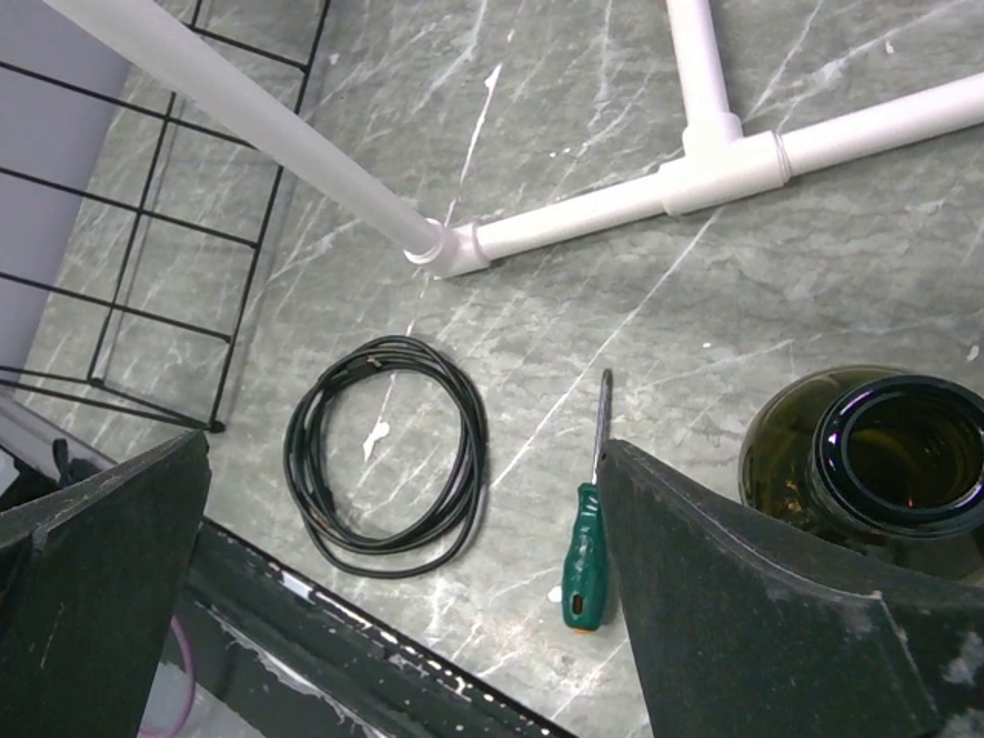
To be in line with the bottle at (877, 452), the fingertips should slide 8.5cm to the right.
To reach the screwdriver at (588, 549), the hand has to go right.
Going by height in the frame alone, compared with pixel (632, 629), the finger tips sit higher.
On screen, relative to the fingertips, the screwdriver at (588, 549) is lower.
